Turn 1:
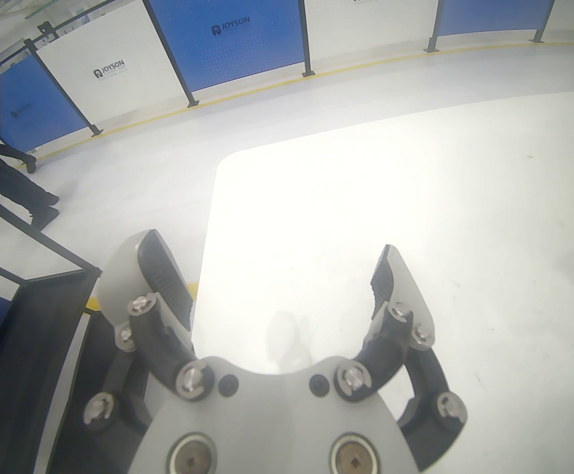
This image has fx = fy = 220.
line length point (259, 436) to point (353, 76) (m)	2.87
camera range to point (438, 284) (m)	0.23
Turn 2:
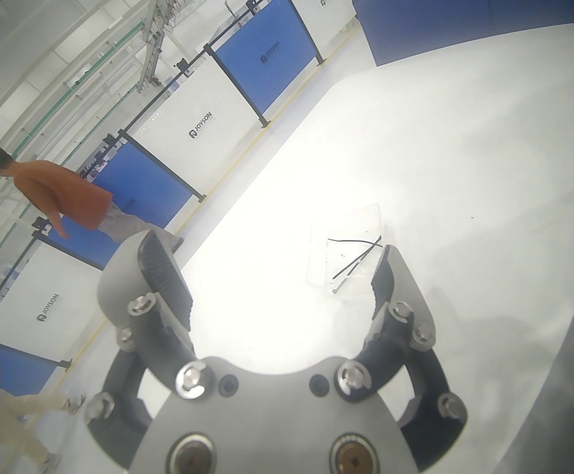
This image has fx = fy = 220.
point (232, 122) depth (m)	2.98
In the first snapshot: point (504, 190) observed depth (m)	0.28
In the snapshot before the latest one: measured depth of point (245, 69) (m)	2.40
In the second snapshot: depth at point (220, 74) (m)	2.70
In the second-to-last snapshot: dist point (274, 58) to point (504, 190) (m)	2.85
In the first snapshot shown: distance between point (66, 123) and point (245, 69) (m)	2.50
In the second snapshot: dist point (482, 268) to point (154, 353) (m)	0.27
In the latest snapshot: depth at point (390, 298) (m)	0.09
